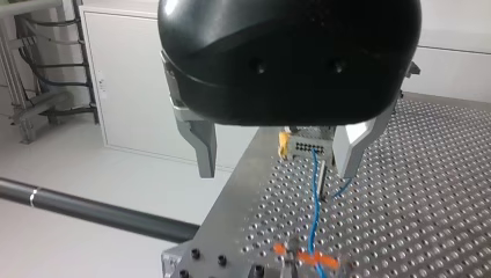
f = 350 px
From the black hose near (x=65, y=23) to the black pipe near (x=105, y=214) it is 1.727 m.
